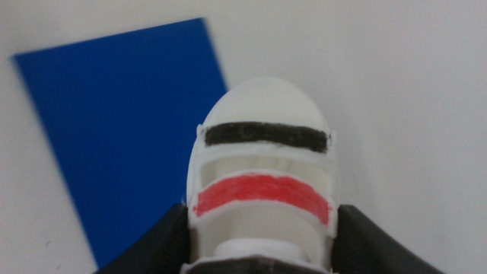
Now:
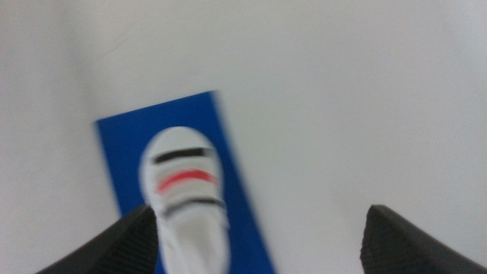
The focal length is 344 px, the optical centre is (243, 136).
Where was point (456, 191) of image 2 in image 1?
[479, 189]
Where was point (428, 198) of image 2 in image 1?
[452, 194]
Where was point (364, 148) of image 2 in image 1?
[406, 128]
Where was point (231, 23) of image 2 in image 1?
out of view
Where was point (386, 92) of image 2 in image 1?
[447, 59]
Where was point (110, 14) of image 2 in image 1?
out of view
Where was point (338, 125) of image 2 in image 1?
[386, 94]
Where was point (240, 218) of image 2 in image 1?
hidden
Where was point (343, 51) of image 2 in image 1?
out of view
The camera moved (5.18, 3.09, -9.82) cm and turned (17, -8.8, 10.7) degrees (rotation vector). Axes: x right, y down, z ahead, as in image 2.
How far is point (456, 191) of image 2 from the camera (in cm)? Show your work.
In image 1: (479, 189)
Lens distortion: small
With the camera's turn undone = (479, 189) rotated by (-17, 8.8, -10.7) degrees = (610, 254)
Disparity in x = 610 − 456 = 154 px
Pixels from centre = 610 − 243 = 367 px
Depth = (focal length × move right − pixels from centre × move ahead) / disparity = (344 × 5.18 − 367 × (-9.82)) / 154 = (1781.92 − (-3603.94)) / 154 = 5385.86 / 154 = 35.0 cm
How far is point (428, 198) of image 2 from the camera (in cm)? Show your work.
In image 1: (452, 194)
Lens distortion: small
With the camera's turn undone = (452, 194) rotated by (-17, 8.8, -10.7) degrees = (576, 266)
Disparity in x = 576 − 428 = 148 px
Pixels from centre = 576 − 243 = 333 px
Depth = (focal length × move right − pixels from centre × move ahead) / disparity = (344 × 5.18 − 333 × (-9.82)) / 148 = (1781.92 − (-3270.06)) / 148 = 5051.98 / 148 = 34.1 cm
